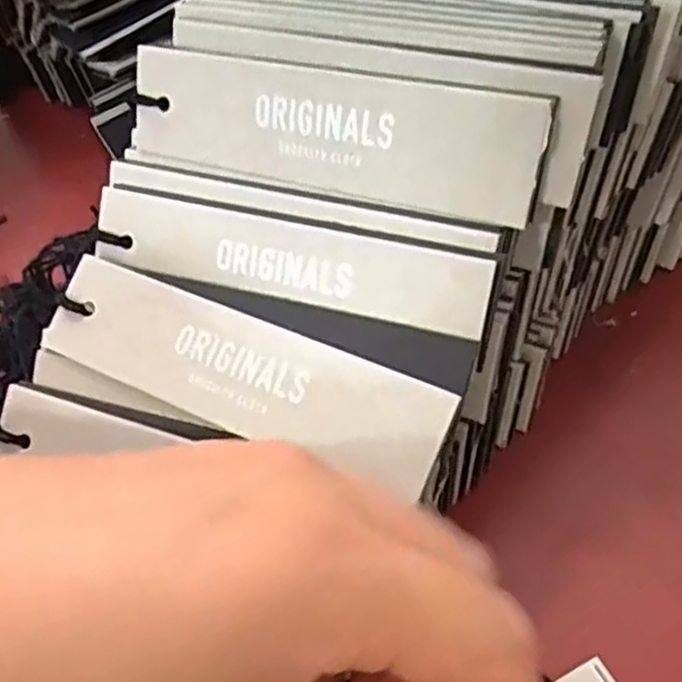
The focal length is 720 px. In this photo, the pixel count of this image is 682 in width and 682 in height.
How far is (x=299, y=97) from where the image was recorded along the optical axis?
199mm

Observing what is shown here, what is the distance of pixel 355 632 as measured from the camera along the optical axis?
113 millimetres

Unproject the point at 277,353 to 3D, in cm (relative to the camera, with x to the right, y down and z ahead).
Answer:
(-1.8, 0.3, 20.1)

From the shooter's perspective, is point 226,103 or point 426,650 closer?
point 426,650

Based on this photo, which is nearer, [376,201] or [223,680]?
[223,680]

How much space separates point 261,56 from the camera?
8.05 inches

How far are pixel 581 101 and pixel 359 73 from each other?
5.8 cm

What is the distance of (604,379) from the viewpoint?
0.252 meters

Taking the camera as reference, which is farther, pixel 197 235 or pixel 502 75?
pixel 197 235

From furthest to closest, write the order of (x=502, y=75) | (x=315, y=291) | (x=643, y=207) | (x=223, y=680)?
(x=643, y=207)
(x=315, y=291)
(x=502, y=75)
(x=223, y=680)

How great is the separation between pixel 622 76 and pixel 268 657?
0.165 metres

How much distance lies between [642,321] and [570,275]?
0.053m

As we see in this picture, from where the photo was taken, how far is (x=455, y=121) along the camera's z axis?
0.606ft

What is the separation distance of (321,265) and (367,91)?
48 mm

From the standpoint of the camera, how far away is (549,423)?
243 millimetres

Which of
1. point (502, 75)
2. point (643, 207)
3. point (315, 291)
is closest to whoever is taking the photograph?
point (502, 75)

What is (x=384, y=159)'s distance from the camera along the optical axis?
0.643ft

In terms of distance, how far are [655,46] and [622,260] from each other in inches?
3.53

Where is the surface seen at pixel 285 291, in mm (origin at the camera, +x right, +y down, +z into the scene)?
(-16, -14, 206)

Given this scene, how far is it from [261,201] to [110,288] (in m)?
0.055

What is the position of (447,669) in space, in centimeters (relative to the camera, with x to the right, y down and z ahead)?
(1.8, 5.4, 12.0)

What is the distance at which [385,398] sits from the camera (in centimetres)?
18.9

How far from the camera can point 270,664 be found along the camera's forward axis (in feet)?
0.360
